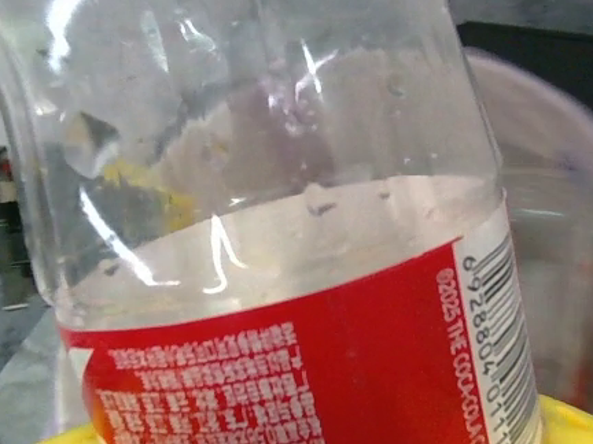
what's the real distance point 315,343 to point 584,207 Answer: approx. 202 millimetres
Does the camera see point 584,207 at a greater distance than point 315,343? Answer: yes
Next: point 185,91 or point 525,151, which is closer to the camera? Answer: point 185,91
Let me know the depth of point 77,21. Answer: approx. 77 millimetres
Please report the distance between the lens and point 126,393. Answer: approx. 62 millimetres
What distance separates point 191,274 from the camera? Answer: approx. 62 millimetres
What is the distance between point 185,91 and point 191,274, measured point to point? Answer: approx. 27 millimetres
